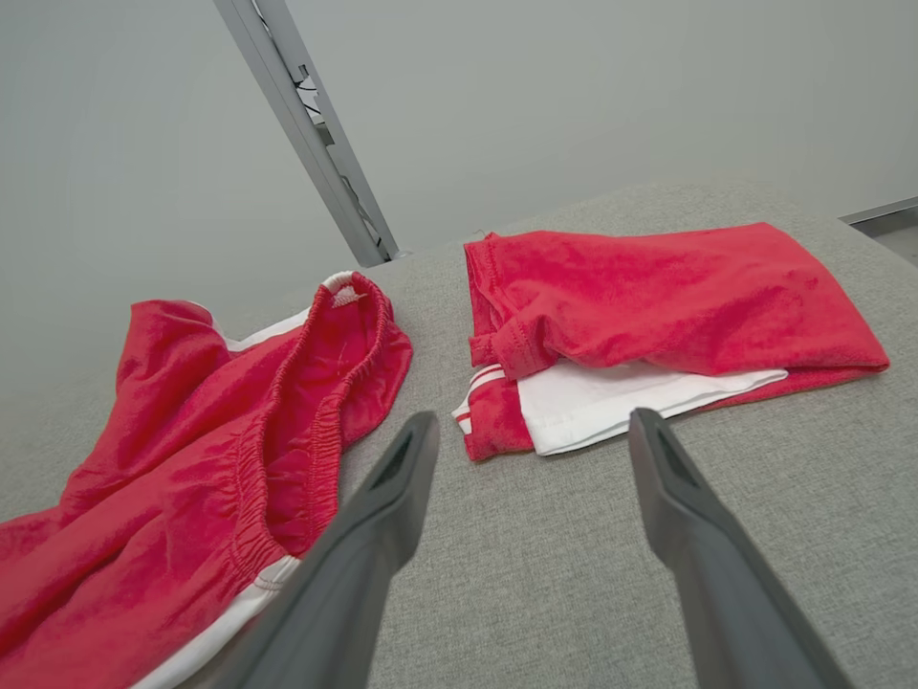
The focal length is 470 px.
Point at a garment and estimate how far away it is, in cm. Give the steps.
Position in the image: (708, 302)
Endpoints: (471, 349), (853, 305)
Span in pixels = √((853 - 471)² + (349 - 305)²) = 385 px
Physical span ≈ 20.2 cm
Distance from the camera = focal length · physical span / span in pixels = 470 · 20.2 / 385 = 24.7 cm
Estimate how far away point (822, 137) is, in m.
0.734
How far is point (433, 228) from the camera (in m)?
0.728
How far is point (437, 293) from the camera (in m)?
0.368
